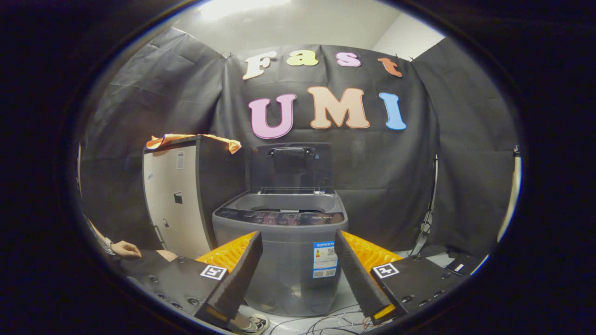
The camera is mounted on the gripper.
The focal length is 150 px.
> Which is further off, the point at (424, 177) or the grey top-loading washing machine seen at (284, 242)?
point at (424, 177)
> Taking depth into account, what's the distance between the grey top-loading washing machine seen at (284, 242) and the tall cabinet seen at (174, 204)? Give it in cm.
36.8
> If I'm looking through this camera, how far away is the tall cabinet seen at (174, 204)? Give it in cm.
35.0
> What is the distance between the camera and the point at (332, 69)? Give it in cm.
74.1
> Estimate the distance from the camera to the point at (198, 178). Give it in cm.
33.8
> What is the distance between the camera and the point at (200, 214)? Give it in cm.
34.6
